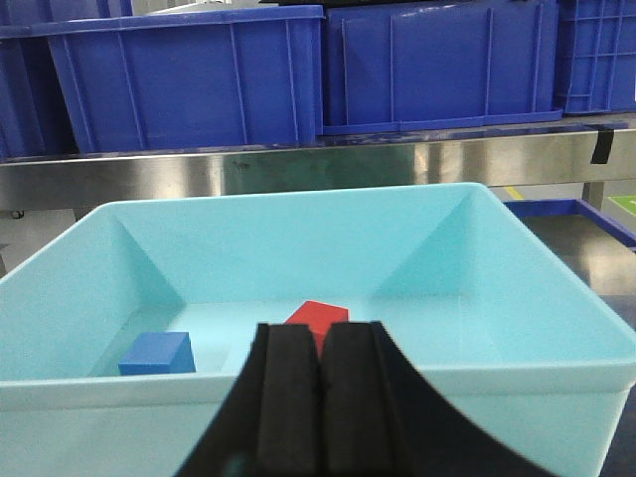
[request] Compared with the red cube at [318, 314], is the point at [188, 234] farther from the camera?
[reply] yes
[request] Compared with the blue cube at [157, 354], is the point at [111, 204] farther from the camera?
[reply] yes
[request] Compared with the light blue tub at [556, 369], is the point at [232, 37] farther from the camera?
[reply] yes
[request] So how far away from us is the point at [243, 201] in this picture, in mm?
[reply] 412 mm
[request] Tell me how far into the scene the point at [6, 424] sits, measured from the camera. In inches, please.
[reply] 8.1 in
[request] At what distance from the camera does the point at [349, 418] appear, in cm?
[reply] 8.1 cm
